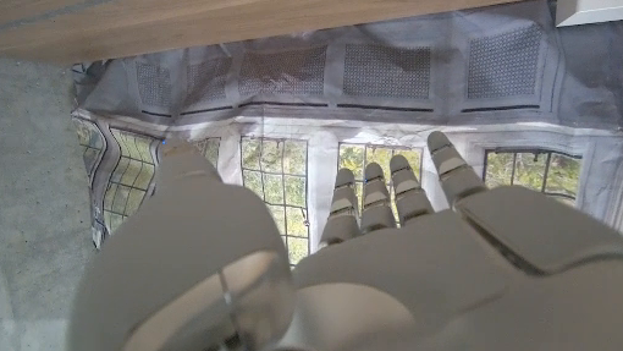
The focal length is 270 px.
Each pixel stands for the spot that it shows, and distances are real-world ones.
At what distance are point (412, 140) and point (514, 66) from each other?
0.686ft

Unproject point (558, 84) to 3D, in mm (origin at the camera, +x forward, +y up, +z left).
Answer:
(409, 136, -404)

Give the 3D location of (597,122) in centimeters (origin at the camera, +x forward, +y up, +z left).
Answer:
(38.6, 7.5, -44.5)

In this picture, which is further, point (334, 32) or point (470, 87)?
point (334, 32)

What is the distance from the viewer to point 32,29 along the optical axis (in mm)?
598

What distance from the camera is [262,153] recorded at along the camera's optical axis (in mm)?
604

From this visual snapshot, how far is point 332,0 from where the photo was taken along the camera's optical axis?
436 mm

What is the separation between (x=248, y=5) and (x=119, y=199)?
657 mm

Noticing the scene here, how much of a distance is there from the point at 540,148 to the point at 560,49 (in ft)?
0.498

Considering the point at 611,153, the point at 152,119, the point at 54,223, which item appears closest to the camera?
the point at 611,153

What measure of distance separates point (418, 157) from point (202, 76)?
0.557 m

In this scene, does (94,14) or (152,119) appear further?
(152,119)

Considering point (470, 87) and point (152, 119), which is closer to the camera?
point (470, 87)

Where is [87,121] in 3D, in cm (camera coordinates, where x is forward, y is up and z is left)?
(90.6, 15.6, 69.7)

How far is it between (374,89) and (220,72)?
376 mm

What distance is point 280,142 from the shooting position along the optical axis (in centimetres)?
58.7

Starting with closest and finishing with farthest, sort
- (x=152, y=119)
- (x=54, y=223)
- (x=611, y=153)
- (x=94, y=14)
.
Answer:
(x=611, y=153), (x=94, y=14), (x=152, y=119), (x=54, y=223)

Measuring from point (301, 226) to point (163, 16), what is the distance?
45.9 centimetres

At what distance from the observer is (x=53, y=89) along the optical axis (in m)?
0.923

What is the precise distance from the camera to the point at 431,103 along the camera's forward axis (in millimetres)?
504

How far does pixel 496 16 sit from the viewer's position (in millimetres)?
446

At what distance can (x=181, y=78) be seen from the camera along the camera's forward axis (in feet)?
2.486

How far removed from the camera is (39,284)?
0.908m
